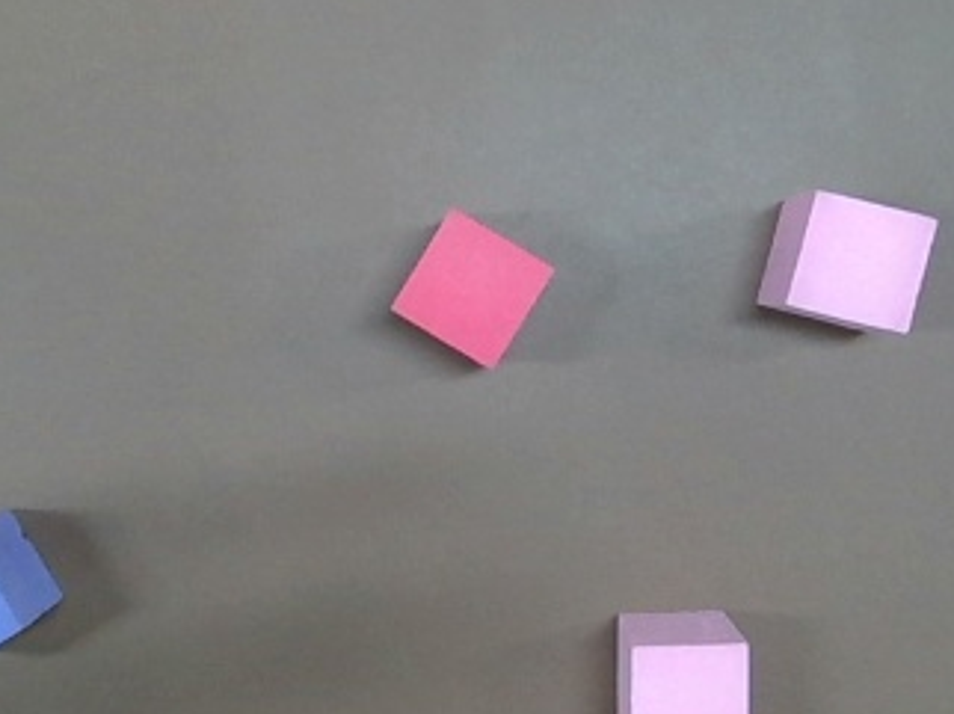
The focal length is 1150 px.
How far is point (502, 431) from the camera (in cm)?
63.0
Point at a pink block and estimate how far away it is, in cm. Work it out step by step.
Pixel: (685, 688)
Endpoints: (617, 688), (751, 688)
Size in the image = 751 - 617 = 134 px
True size: about 6.8 cm
Depth = focal length * true size / size in the image = 1150 * 6.8 / 134 = 58.4 cm
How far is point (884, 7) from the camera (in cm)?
61.3
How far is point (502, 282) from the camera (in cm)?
56.8
